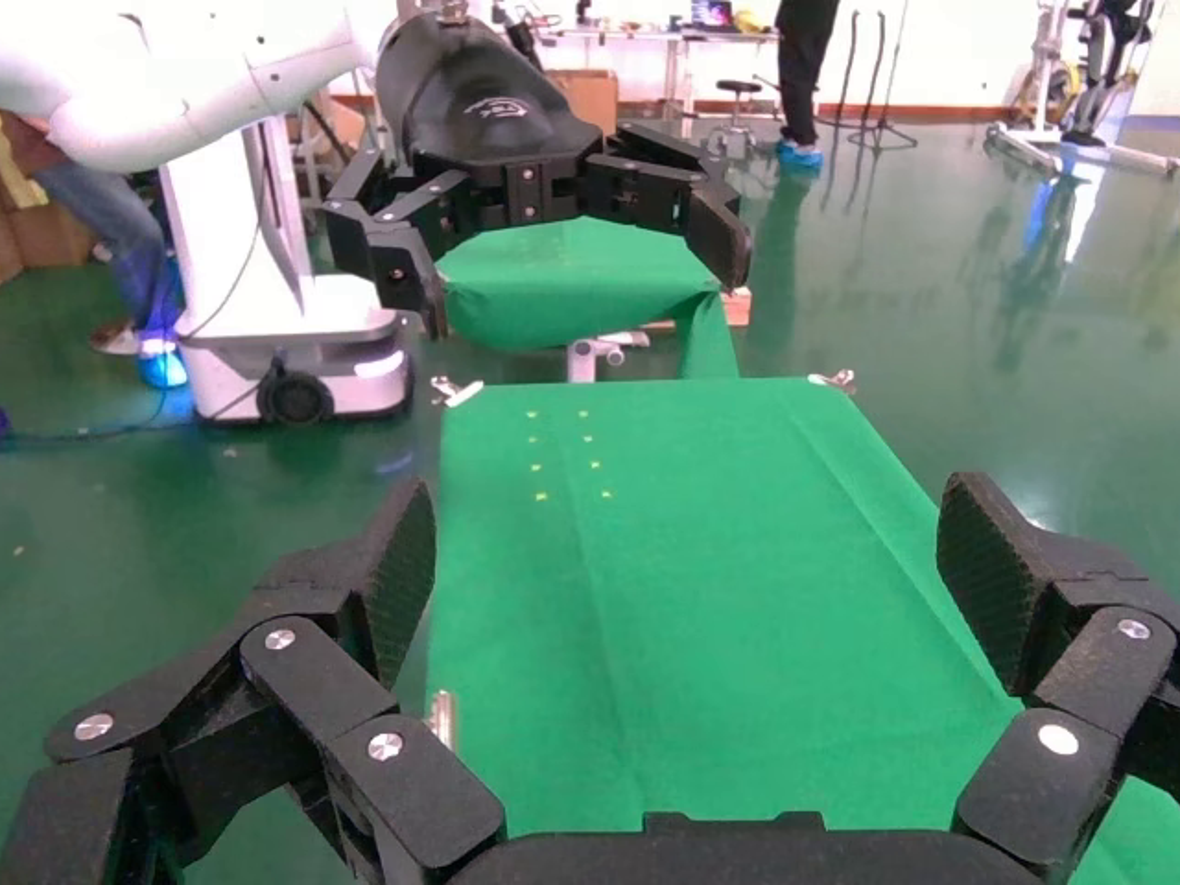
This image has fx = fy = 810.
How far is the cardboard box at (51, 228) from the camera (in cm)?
244.3
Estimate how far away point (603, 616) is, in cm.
74.1
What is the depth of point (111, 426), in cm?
183.6
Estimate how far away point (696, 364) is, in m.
1.394
